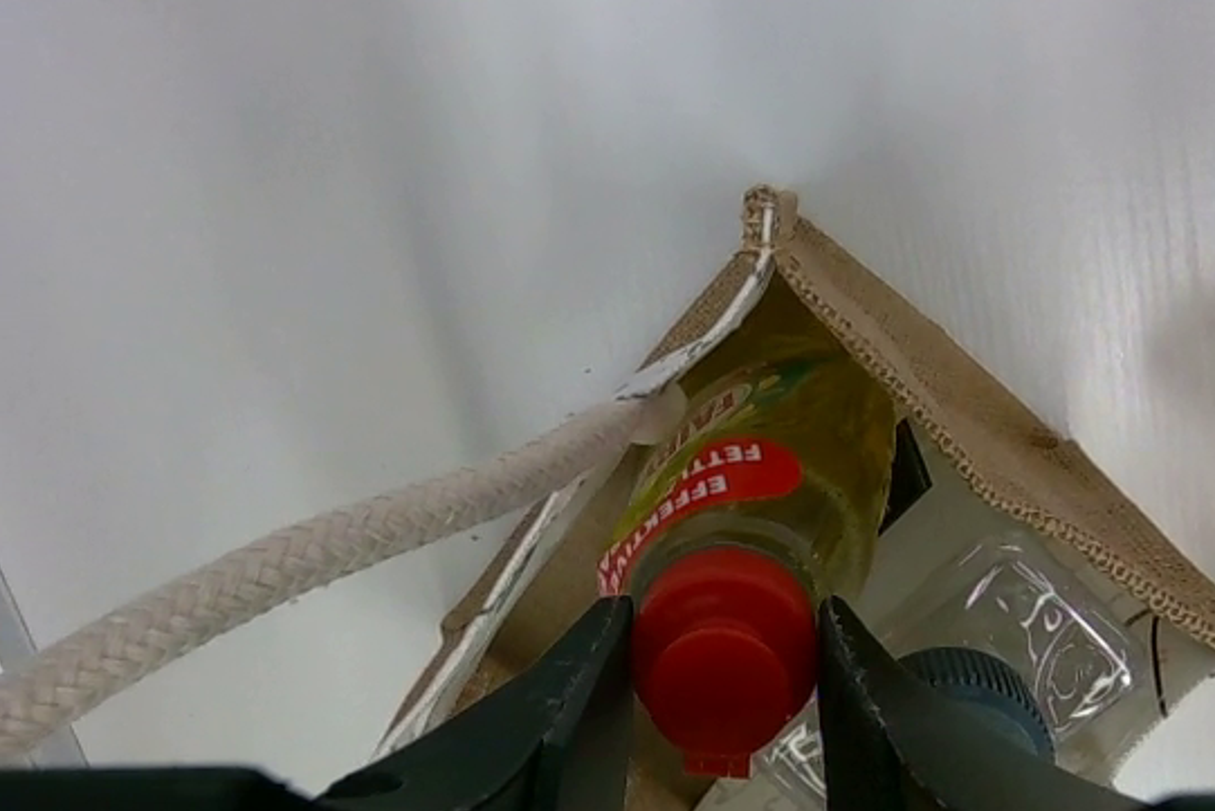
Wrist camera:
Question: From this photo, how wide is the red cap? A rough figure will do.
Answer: Roughly 3 cm.

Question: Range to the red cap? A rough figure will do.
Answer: Its depth is about 13 cm.

